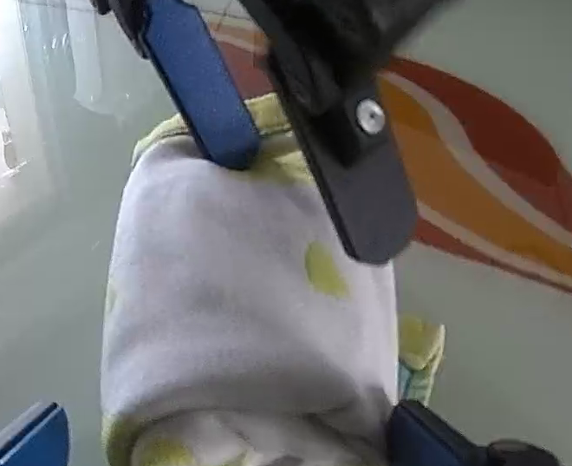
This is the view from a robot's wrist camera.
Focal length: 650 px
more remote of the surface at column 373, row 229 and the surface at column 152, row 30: surface at column 152, row 30
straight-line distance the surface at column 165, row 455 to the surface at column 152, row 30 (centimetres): 9.8
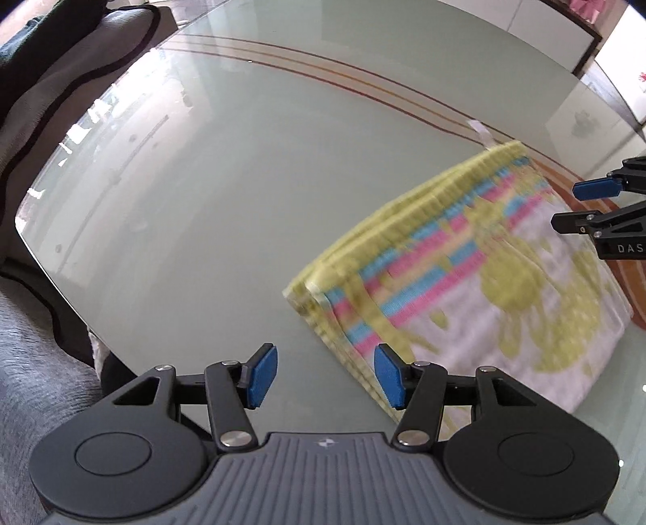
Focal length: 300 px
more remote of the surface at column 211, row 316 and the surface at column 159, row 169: surface at column 159, row 169
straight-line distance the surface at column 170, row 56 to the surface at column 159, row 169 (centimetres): 24.0
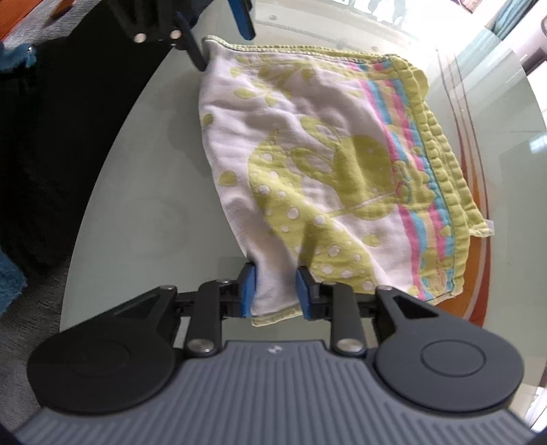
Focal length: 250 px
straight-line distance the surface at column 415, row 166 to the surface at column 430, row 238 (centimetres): 5.3
